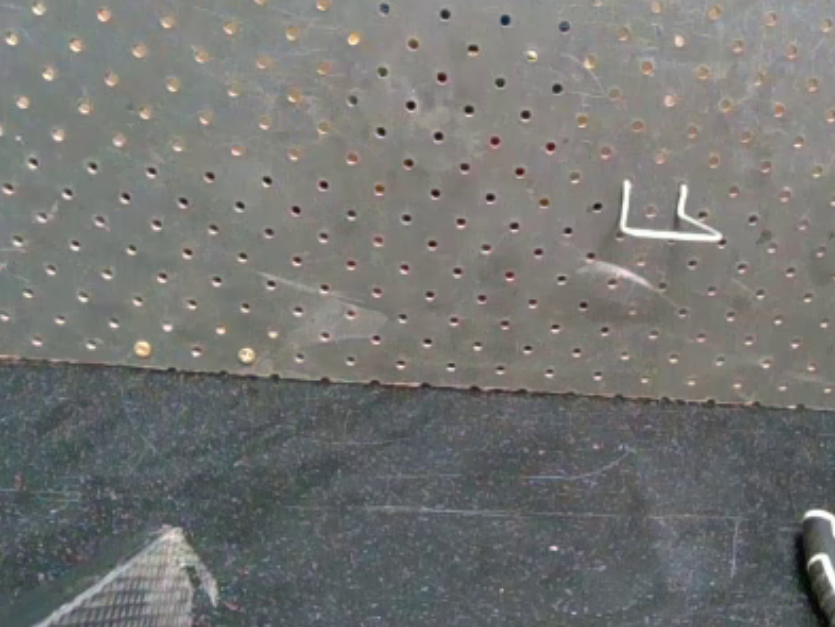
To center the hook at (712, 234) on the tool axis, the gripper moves 8.4 cm right and 4.3 cm down.
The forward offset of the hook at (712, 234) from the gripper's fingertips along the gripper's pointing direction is 25.1 cm.
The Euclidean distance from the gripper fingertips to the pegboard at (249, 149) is 27.4 cm.
